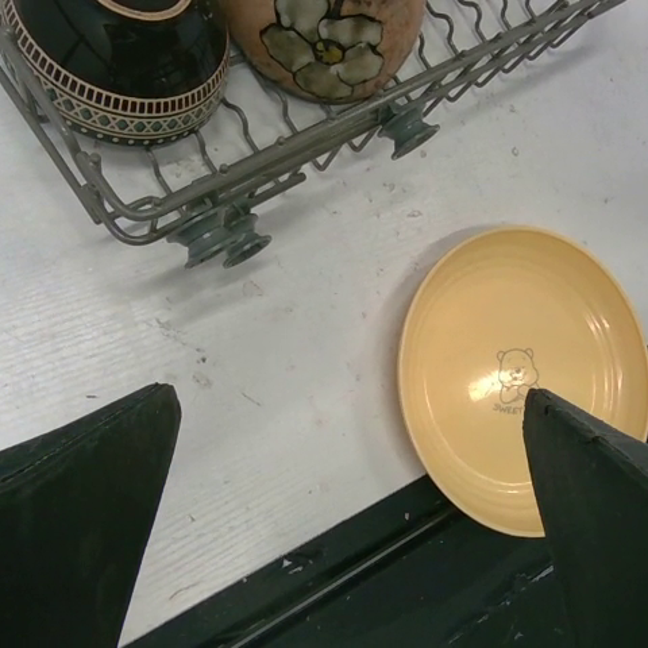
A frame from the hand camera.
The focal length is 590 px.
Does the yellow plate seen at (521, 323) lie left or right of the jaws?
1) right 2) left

1) right

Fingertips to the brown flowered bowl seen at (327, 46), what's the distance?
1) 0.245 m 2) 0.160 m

1) 0.245 m

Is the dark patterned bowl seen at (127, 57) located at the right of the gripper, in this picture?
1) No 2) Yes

1) No

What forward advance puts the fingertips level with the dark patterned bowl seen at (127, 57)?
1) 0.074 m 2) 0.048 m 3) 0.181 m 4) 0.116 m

3) 0.181 m

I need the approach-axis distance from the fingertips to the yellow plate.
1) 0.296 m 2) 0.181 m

2) 0.181 m

